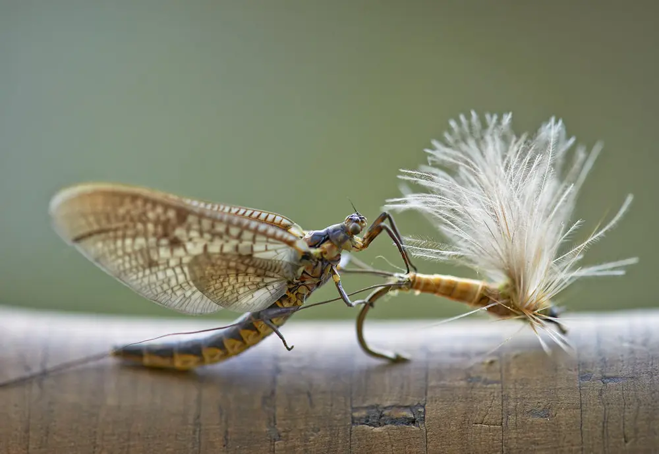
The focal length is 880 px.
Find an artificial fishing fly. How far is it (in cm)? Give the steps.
Position in the image: (501, 221)
Edge pixels: (401, 359), (555, 120)
Size in the image = √((555 − 401)² + (359 − 120)²) = 284 px
True size ≈ 2.6 cm
Distance from the camera = focal length × true size / size in the image = 880 × 2.6 / 284 = 8.1 cm
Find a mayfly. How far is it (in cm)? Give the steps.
Position in the image: (207, 259)
Edge pixels: (60, 236), (402, 249)
Size in the image = √((402 − 60)² + (249 − 236)²) = 342 px
True size ≈ 2.9 cm
Distance from the camera = focal length × true size / size in the image = 880 × 2.9 / 342 = 7.5 cm
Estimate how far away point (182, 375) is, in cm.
8.1
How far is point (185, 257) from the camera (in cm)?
7.5
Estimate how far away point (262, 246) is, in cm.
7.5
